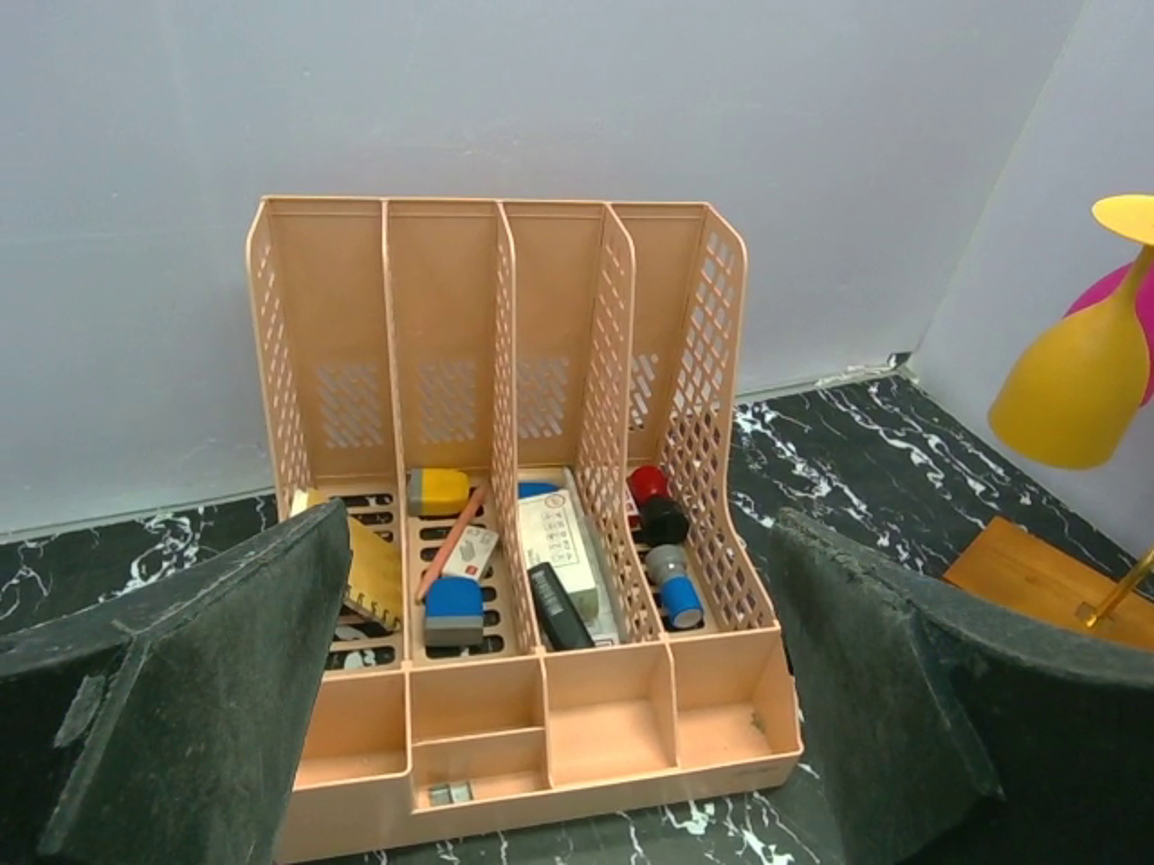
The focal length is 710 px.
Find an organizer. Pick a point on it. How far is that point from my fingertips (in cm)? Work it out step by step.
Where the fingertips would meet: at (555, 527), depth ≈ 14.9 cm
Organizer: at (574, 298), depth ≈ 56.3 cm
Forward = object depth − fingertip depth = 56.3 − 14.9 = 41.4 cm
Right of the fingertips ≈ 1.0 cm
Down from the fingertips ≈ -13.0 cm
Total distance = √(forward² + right² + down²) = √(41.4² + 1.0² + (-13.0)²) = 43.4 cm
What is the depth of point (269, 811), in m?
0.110
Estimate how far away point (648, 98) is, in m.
0.598
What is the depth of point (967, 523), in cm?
68.5
